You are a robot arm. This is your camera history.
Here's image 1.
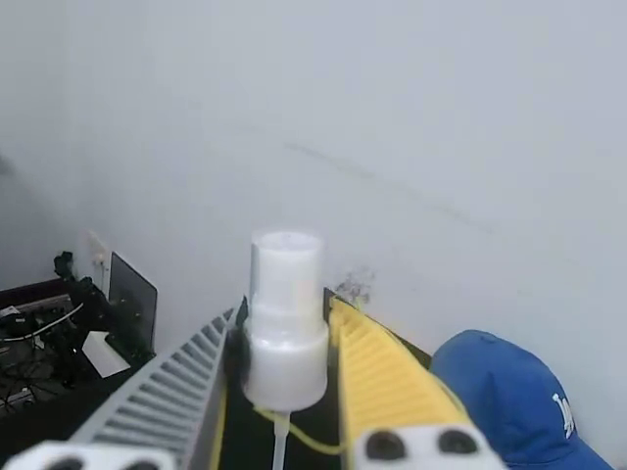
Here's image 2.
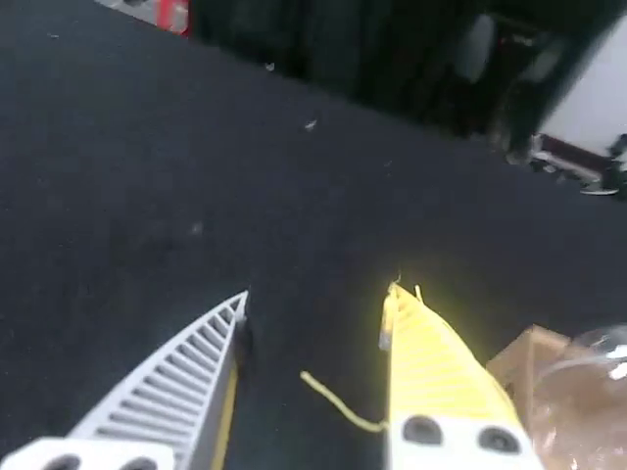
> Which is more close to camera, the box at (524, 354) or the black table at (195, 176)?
the box
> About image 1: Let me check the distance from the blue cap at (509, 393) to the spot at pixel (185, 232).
about 0.904 meters
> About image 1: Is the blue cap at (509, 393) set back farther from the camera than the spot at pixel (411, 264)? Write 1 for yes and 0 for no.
0
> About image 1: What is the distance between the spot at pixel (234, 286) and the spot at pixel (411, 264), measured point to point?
about 0.508 meters
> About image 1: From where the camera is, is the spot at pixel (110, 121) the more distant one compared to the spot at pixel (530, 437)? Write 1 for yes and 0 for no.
1
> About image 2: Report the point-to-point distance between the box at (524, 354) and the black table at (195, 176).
about 0.245 meters
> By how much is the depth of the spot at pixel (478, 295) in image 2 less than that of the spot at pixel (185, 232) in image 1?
0.900 meters
